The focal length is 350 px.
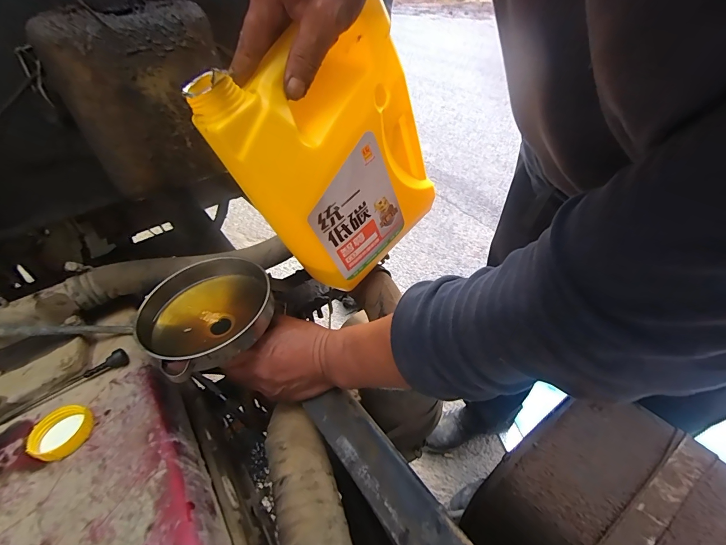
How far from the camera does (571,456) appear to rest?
0.36 metres

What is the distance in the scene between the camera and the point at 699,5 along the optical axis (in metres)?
0.13

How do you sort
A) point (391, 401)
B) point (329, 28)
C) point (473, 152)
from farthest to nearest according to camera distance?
point (473, 152) > point (391, 401) > point (329, 28)

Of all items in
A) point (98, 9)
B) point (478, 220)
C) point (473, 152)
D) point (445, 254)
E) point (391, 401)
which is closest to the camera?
point (98, 9)

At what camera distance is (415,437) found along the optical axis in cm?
52.6

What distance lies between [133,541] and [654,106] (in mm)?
418

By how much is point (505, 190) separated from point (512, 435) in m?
1.40

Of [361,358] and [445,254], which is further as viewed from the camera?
[445,254]

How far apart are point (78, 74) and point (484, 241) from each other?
164.4 centimetres

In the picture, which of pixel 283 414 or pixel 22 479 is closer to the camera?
pixel 22 479

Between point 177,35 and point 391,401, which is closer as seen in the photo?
point 177,35

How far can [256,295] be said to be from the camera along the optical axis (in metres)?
0.40

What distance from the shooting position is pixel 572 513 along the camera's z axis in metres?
0.32

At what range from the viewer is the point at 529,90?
30.0 centimetres

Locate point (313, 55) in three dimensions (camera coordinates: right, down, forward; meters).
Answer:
(-0.042, -0.185, 0.300)

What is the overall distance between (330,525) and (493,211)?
1.80m

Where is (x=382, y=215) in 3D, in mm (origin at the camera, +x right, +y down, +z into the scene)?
(24, -70, 428)

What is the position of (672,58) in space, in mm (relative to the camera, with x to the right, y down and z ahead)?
(126, -87, 143)

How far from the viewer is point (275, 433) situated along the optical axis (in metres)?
0.40

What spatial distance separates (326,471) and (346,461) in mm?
25

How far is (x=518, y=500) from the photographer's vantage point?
0.34 metres

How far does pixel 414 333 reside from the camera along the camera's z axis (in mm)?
271

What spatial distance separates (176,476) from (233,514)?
111 millimetres
